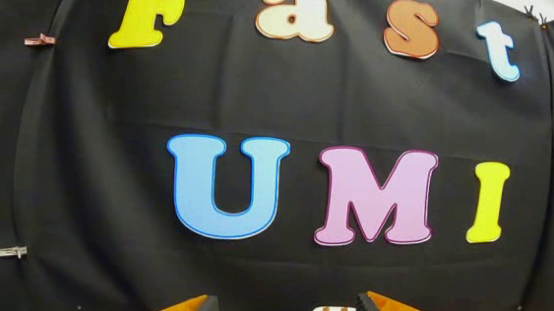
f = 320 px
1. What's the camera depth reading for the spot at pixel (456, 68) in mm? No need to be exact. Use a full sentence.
The spot at pixel (456, 68) sits 869mm from the camera.
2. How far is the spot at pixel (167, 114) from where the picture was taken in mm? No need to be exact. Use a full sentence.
The distance from the camera to the spot at pixel (167, 114) comes out to 834mm.
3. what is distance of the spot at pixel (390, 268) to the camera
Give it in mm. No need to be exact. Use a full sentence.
The spot at pixel (390, 268) sits 820mm from the camera.
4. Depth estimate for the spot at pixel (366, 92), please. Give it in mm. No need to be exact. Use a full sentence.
Relative to the camera, the spot at pixel (366, 92) sits at a depth of 858mm.
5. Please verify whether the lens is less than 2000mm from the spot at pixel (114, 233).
Yep
